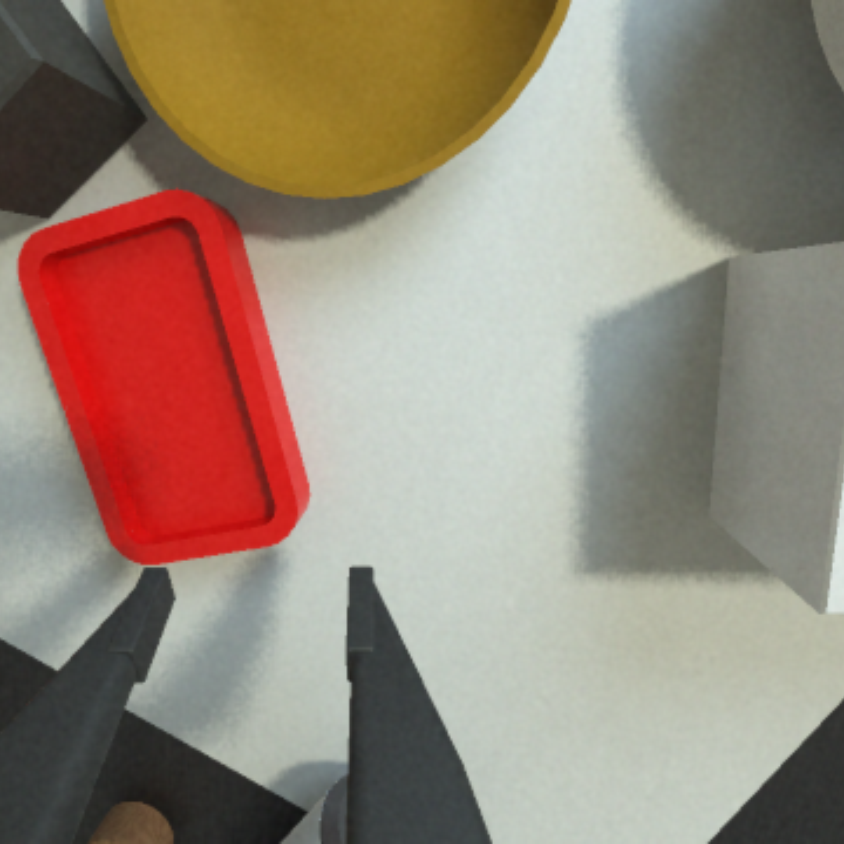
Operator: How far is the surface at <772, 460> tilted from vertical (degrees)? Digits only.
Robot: 0
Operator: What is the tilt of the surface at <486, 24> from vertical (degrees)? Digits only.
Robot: 56
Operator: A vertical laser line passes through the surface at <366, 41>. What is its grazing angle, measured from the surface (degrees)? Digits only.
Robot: 90
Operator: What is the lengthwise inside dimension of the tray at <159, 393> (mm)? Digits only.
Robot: 98
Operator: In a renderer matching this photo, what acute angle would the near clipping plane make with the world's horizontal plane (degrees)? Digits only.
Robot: 13
